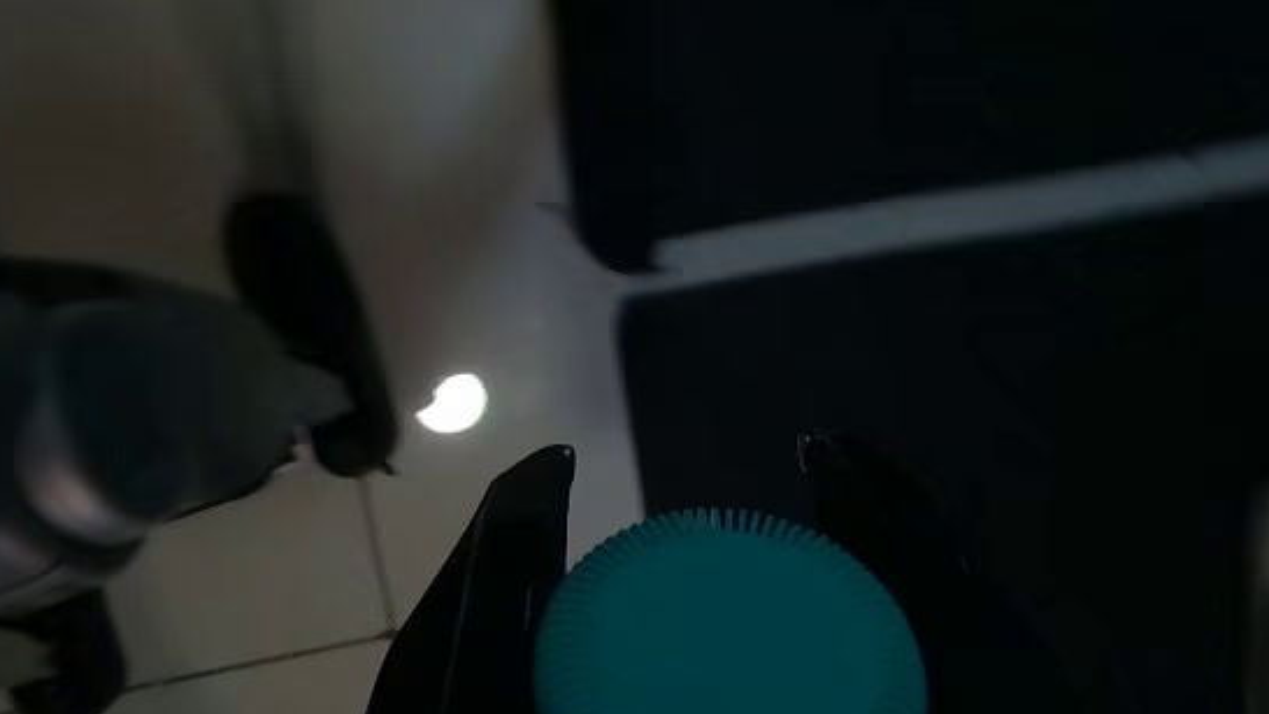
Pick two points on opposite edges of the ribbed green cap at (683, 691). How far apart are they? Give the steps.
Real span ≈ 2.7 cm
Endpoints: (535, 691), (923, 691)
Apparent span = 923 - 535 = 388 px
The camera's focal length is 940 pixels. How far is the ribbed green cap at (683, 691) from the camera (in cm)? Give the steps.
Depth = focal length × real span / apparent span = 940 × 2.7 / 388 = 6.5 cm
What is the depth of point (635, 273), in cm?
62.4
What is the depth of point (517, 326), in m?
0.622
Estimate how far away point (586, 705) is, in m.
0.065
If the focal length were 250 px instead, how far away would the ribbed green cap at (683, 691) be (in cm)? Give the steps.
Depth = focal length × real span / apparent span = 250 × 2.7 / 388 = 1.7 cm
